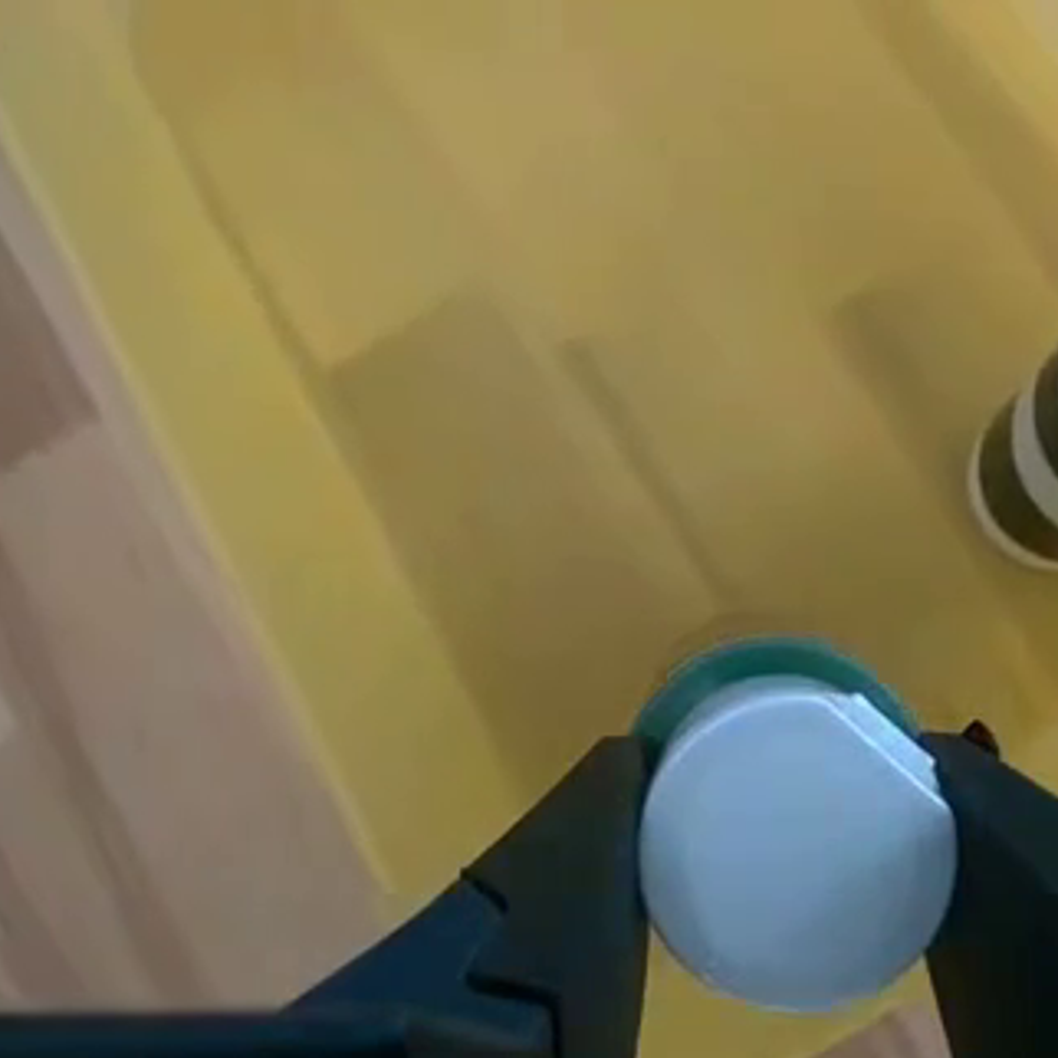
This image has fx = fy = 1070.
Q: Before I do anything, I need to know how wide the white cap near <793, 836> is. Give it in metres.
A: 0.026
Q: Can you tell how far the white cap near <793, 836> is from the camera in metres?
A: 0.088
